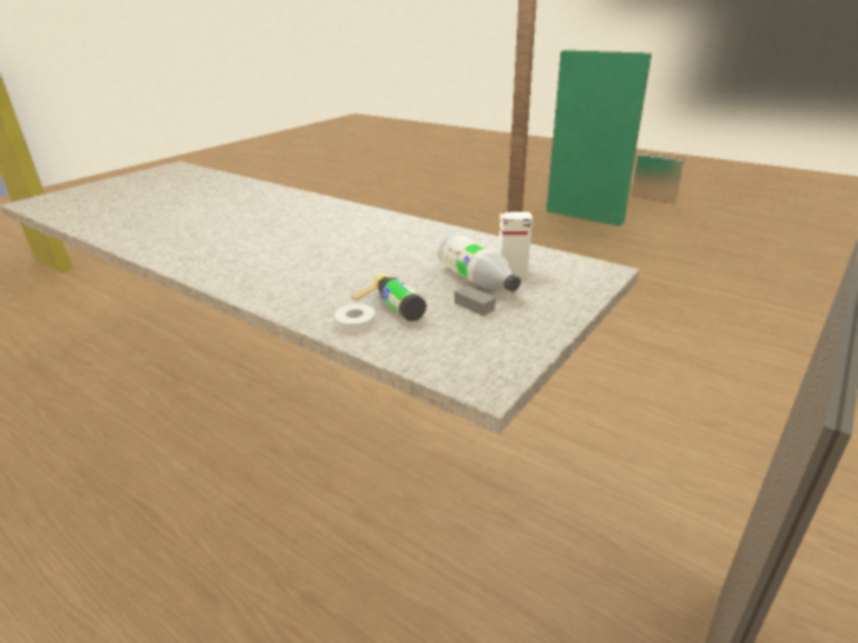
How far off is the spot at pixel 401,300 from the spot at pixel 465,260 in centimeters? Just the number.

17.6

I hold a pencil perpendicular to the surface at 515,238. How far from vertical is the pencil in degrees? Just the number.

90

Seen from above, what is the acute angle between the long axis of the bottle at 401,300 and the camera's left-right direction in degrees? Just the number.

59

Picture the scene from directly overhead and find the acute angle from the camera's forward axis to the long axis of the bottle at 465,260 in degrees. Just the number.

33

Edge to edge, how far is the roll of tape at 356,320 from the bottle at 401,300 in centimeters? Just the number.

3.2

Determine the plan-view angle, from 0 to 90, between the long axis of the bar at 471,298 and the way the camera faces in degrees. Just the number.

44

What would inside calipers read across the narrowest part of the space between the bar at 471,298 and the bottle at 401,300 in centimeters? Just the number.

6.7

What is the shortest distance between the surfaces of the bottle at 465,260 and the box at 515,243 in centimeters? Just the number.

1.1

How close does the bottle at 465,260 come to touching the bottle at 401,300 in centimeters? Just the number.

12.1

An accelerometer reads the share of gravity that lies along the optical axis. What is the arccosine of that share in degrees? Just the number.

60

